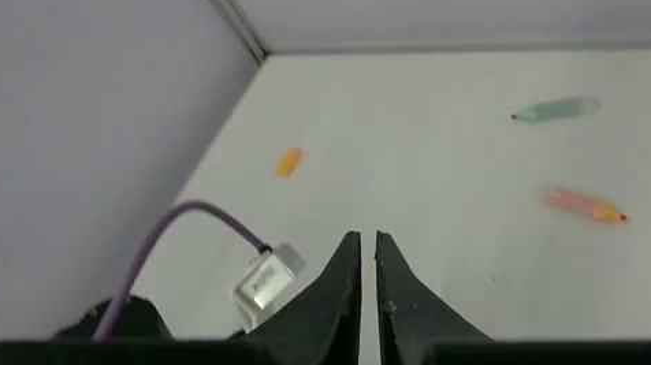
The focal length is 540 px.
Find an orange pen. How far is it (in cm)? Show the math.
Position in the image: (568, 200)
Opposite edges: (545, 192), (627, 219)
Apparent span = √((627 − 545)² + (219 − 192)²) = 86 px
True span ≈ 8.9 cm
Distance = focal length × true span ÷ apparent span = 540 × 8.9 ÷ 86 = 55.9 cm
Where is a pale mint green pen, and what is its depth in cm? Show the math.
Position in the image: (573, 107)
Opposite edges: (512, 117), (599, 102)
Apparent span = √((599 − 512)² + (117 − 102)²) = 88 px
True span ≈ 10.8 cm
Distance = focal length × true span ÷ apparent span = 540 × 10.8 ÷ 88 = 66.3 cm
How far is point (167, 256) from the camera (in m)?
0.795
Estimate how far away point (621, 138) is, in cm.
62.6
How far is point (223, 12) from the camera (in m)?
0.977
